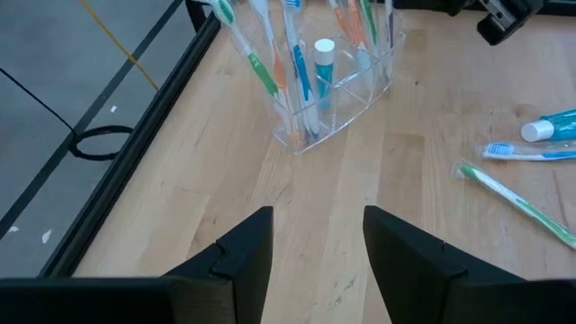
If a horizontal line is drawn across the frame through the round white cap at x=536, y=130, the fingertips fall below it.
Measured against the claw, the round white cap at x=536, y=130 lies right.
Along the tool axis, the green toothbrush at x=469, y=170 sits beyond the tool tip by 21.0 centimeters.
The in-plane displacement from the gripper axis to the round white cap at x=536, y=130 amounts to 27.2 centimeters right and 2.1 centimeters down.
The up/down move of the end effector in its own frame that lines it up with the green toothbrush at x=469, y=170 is 6.2 centimeters down.
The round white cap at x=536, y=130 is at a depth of 33.1 centimeters.
